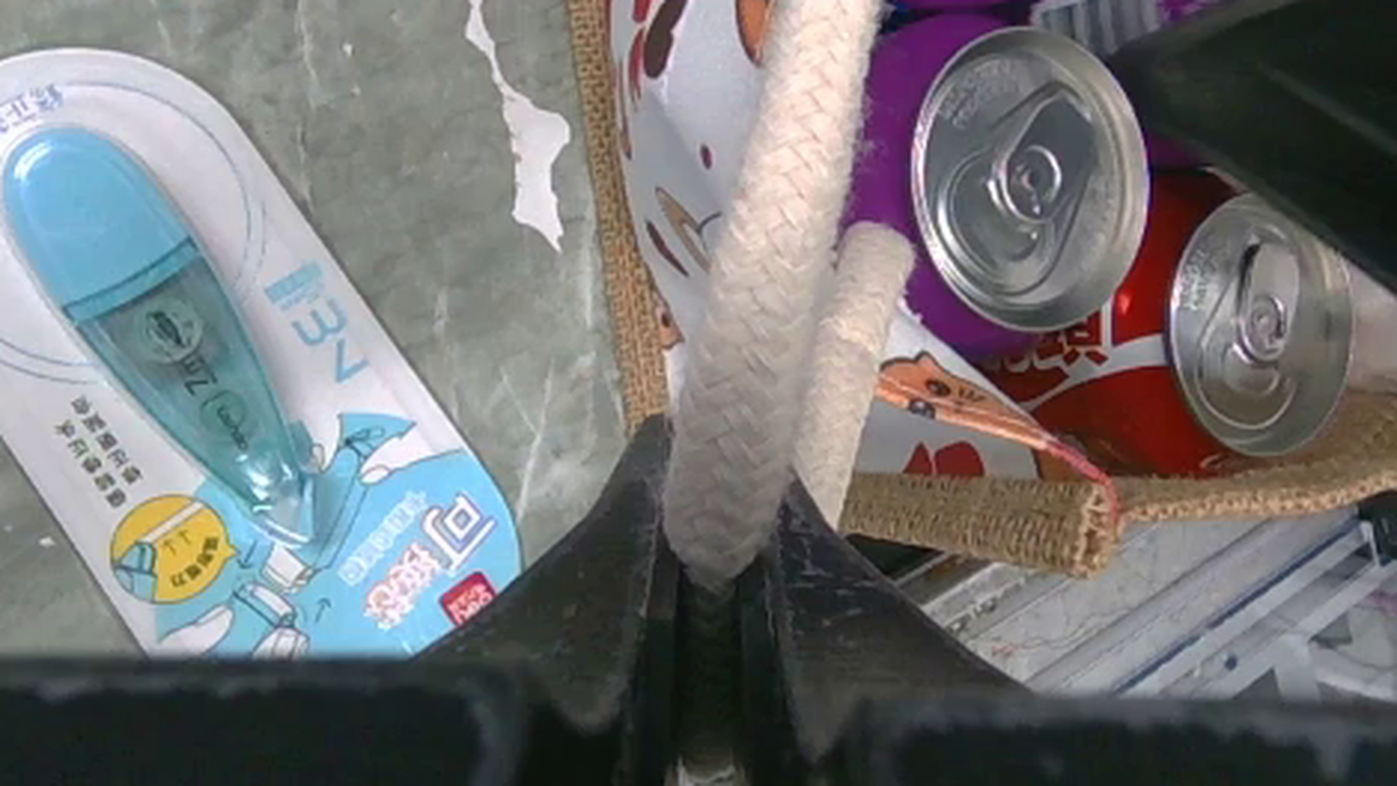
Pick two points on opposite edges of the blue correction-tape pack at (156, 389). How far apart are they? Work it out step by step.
Real size ≈ 7.3 cm
Opposite edges: (31, 477), (334, 266)
Size in the image = √((334 − 31)² + (477 − 266)²) = 369 px
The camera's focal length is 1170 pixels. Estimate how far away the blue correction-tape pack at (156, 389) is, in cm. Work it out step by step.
Distance = focal length × real size ÷ size in the image = 1170 × 7.3 ÷ 369 = 23.1 cm
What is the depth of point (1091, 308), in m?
0.211
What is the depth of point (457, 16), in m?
0.274
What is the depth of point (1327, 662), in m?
0.427
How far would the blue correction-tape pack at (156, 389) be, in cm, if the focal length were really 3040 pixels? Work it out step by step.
Distance = focal length × real size ÷ size in the image = 3040 × 7.3 ÷ 369 = 60.1 cm
